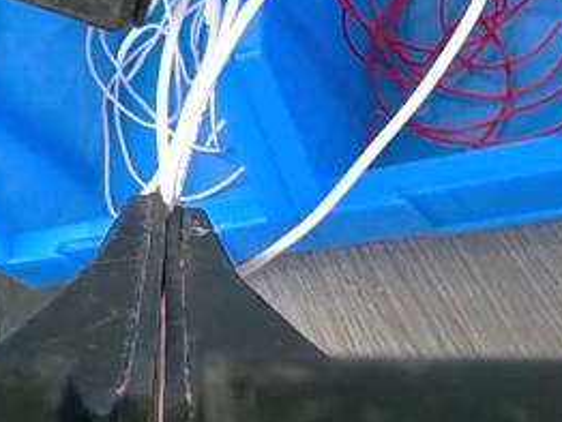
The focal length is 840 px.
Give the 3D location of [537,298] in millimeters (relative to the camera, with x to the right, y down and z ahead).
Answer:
(93, 31, 327)

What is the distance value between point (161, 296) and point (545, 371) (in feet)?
0.22

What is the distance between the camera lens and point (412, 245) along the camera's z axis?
35.5 cm

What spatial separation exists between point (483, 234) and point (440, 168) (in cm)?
5.4

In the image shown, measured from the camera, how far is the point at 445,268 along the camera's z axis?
345 millimetres

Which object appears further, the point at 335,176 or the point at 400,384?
the point at 335,176

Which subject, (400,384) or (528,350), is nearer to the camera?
(400,384)

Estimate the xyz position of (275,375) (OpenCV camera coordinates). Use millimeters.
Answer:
(0, 7, 35)

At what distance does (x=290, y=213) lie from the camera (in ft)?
1.04

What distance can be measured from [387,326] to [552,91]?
0.12 metres

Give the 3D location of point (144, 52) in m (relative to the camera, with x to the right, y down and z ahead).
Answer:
(-0.075, -0.088, 0.454)

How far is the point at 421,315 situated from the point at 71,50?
0.23 metres

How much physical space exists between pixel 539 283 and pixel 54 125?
0.24 metres

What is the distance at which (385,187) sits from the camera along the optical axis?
30.9 cm

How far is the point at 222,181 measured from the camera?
405 millimetres

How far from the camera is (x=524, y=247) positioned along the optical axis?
33.6 cm

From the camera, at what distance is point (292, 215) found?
1.046 feet

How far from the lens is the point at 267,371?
0.04 metres

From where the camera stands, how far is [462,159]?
30.0cm
